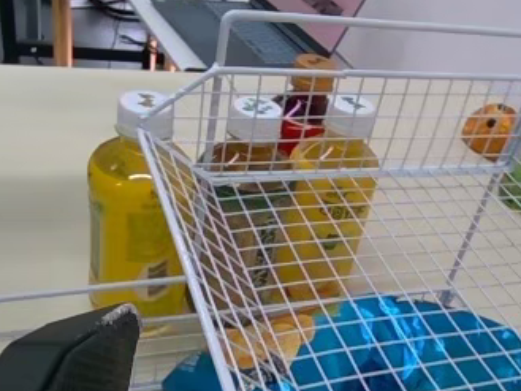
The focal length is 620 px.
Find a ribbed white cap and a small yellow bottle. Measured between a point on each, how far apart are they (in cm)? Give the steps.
Ribbed white cap: at (350, 116), depth ≈ 36.4 cm
Small yellow bottle: at (132, 239), depth ≈ 34.5 cm
Gap across the image ≈ 14.3 cm
Depth gap = 36.4 - 34.5 = 1.9 cm
Straight-line distance = √(gap across the image² + depth gap²) = √(14.3² + 1.9²) = 14.4 cm
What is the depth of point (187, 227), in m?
0.22
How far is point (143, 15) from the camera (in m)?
1.20
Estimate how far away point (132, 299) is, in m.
0.37
